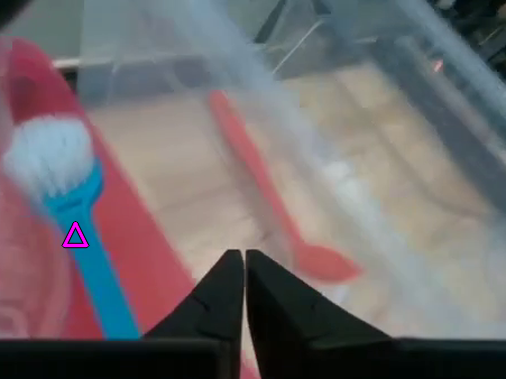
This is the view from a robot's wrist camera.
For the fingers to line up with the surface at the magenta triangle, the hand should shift 7 centimetres left.
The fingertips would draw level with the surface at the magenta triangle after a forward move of 6 centimetres.
